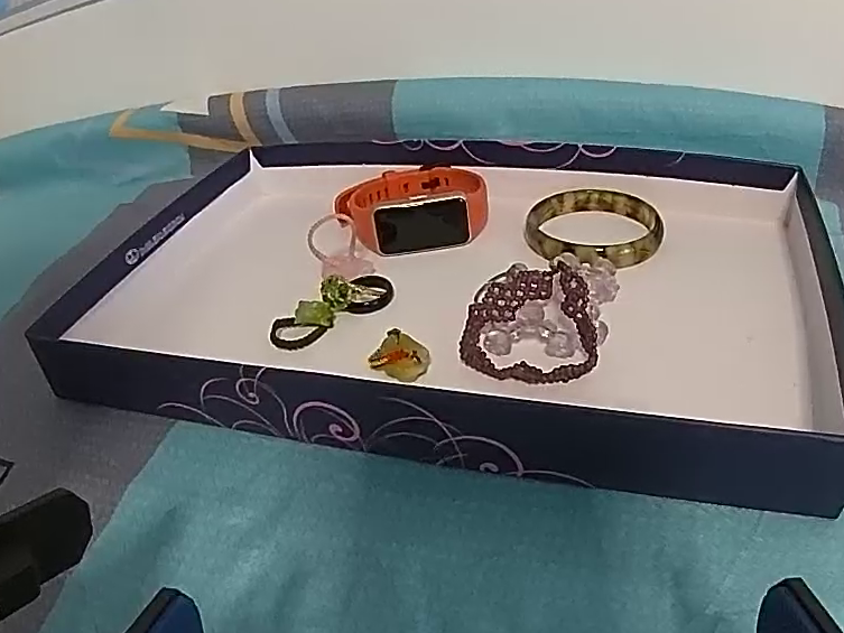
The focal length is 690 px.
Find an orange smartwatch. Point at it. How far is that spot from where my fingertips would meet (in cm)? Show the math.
Where the fingertips would meet: at (482, 591), depth ≈ 12.9 cm
Orange smartwatch: at (429, 207), depth ≈ 28.9 cm
Ahead = object depth - fingertip depth = 28.9 - 12.9 = 16.0 cm
Right of the fingertips ≈ -2.1 cm
Down from the fingertips ≈ -12.1 cm
Straight-line distance = √(ahead² + right² + down²) = √(16.0² + (-2.1)² + (-12.1)²) = 20.2 cm
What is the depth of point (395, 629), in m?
0.166
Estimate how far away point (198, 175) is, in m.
0.458
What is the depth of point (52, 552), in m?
0.128
